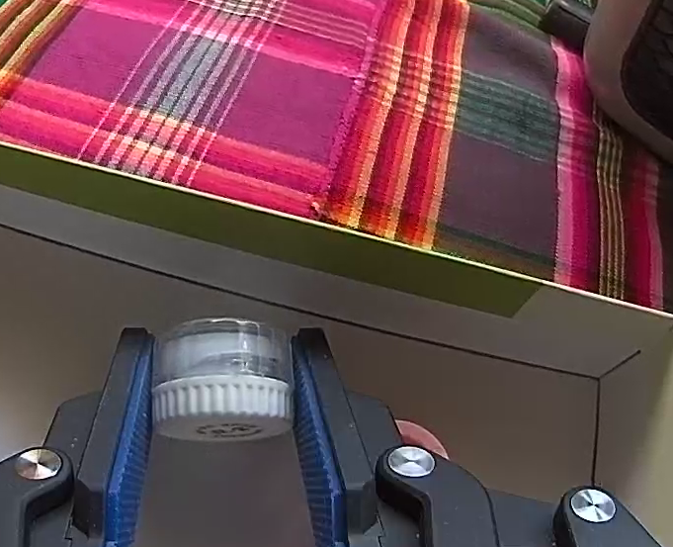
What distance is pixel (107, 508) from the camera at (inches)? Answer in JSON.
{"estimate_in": 2.9}

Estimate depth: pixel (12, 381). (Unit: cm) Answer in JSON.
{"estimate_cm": 11.9}

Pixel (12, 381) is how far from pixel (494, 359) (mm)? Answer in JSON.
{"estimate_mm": 110}

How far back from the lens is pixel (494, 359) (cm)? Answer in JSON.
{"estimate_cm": 14.1}

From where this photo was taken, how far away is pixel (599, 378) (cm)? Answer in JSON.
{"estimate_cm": 14.2}

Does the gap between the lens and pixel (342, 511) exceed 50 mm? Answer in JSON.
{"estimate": true}

